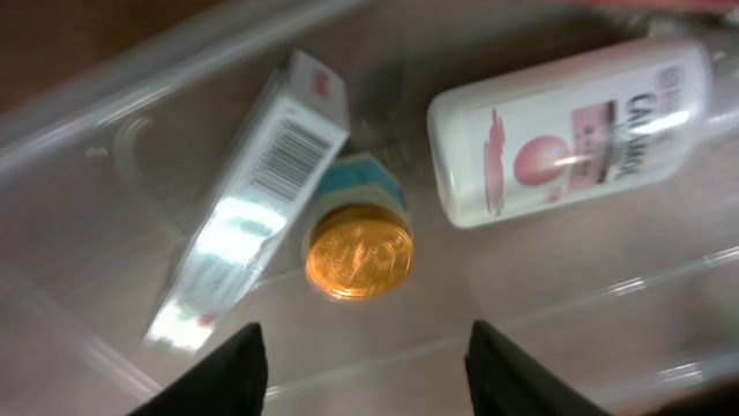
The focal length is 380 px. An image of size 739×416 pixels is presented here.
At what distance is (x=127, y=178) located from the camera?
0.564 ft

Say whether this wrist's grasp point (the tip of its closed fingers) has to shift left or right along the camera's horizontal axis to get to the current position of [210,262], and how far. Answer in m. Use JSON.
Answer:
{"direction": "left", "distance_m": 0.056}

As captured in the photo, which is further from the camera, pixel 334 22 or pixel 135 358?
pixel 135 358

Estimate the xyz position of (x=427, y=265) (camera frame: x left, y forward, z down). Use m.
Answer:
(-0.032, 0.212, 0.032)

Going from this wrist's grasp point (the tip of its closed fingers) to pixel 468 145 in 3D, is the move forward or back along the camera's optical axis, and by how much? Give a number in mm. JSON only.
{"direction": "forward", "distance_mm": 42}

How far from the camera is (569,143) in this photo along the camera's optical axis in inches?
5.39

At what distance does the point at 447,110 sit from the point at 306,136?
0.056m

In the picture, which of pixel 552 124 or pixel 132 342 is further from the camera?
pixel 132 342

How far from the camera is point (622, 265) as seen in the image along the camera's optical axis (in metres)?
0.223

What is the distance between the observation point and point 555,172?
143 millimetres

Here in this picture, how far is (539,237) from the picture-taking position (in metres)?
0.207

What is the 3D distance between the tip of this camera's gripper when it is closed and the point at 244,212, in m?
0.058

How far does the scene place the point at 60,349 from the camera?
23.1cm

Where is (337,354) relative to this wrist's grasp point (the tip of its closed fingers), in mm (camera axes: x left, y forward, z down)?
(21, 155, 63)

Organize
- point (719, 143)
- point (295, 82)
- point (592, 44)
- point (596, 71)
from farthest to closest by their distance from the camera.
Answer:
1. point (719, 143)
2. point (592, 44)
3. point (596, 71)
4. point (295, 82)

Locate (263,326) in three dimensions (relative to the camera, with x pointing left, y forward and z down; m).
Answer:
(0.066, 0.231, 0.072)

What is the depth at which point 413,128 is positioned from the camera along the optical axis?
16.7 centimetres

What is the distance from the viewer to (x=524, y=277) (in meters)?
0.223

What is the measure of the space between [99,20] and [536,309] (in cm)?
26.6

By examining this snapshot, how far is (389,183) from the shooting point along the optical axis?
6.09 inches

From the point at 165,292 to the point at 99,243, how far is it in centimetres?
7.7

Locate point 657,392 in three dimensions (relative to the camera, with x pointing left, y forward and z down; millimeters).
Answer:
(-235, 304, 150)

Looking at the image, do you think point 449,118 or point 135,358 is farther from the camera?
point 135,358

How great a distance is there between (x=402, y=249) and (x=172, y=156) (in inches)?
4.40

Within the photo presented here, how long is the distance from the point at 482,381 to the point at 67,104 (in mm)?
184

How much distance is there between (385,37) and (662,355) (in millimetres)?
304

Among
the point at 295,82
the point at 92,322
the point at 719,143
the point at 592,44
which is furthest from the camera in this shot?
the point at 92,322
